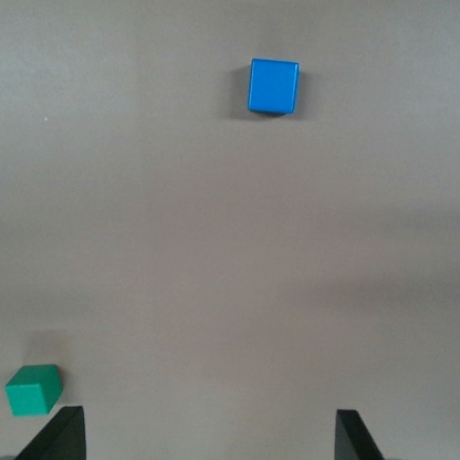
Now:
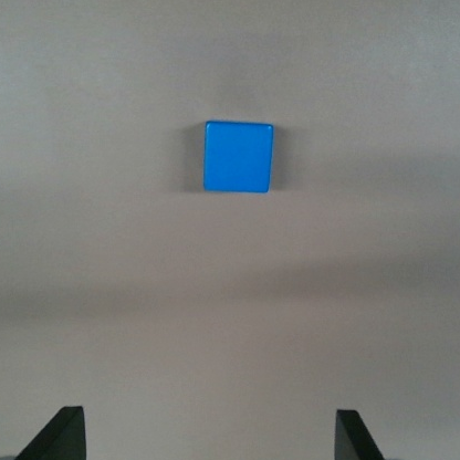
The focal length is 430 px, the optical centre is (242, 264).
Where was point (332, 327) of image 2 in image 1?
[337, 232]
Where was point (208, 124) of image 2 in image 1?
[253, 61]
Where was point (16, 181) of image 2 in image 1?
[109, 106]
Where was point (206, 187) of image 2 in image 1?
[249, 108]
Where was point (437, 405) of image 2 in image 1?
[419, 304]
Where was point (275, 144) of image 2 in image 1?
[300, 80]
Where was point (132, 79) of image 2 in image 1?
[199, 33]
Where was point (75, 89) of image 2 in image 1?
[158, 39]
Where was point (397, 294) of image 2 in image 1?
[388, 207]
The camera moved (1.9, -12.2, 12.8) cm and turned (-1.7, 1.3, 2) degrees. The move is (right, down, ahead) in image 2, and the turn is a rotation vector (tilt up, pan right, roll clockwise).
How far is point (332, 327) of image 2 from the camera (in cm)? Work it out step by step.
Same point in image 1: (337, 232)
Lens distortion: small
Without the rotation = (337, 232) rotated by (1.7, -1.3, -2) degrees = (326, 216)
Parallax in y = 216 − 327 = -111 px
Pixels from centre = 216 − 264 = -48 px
Depth = (focal length × move down − pixels from centre × move ahead) ÷ parallax = (430 × (-12.2) − (-48) × 12.8) ÷ (-111) = (-5246 − (-614.4)) ÷ (-111) = -4631.6 ÷ (-111) = 41.7 cm
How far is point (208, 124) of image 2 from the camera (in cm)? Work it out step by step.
Same point in image 1: (253, 61)
Lens distortion: small
Without the rotation = (253, 61) rotated by (1.7, -1.3, -2) degrees = (236, 45)
Parallax in y = 45 − 124 = -79 px
Pixels from centre = 45 − 264 = -219 px
Depth = (focal length × move down − pixels from centre × move ahead) ÷ parallax = (430 × (-12.2) − (-219) × 12.8) ÷ (-79) = (-5246 − (-2803.2)) ÷ (-79) = -2442.8 ÷ (-79) = 30.9 cm
